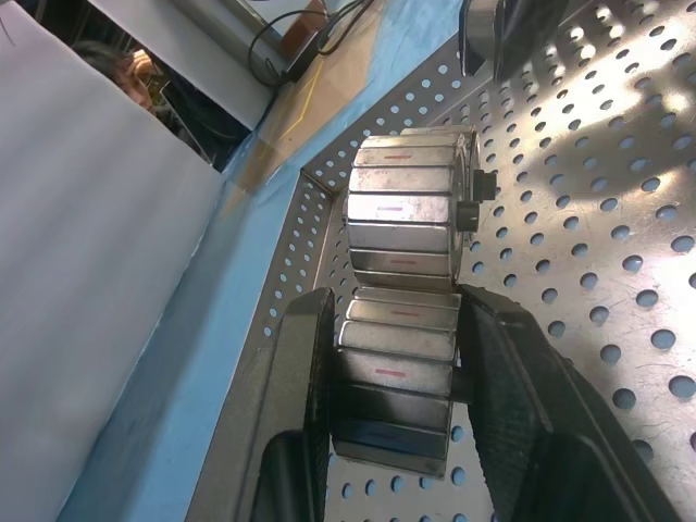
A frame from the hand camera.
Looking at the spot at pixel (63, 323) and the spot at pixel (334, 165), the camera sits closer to the spot at pixel (334, 165).
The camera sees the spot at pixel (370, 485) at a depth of 18.1cm.
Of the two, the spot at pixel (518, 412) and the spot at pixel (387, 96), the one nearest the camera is the spot at pixel (518, 412).
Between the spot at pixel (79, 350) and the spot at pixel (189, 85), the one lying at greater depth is the spot at pixel (189, 85).
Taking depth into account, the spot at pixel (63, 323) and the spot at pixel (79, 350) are 4.1cm apart.
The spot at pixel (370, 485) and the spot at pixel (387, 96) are 25.6cm apart.
